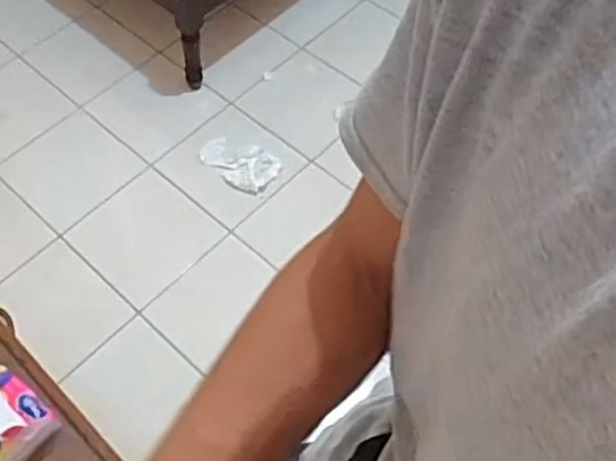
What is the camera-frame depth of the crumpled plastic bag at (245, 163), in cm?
189.7
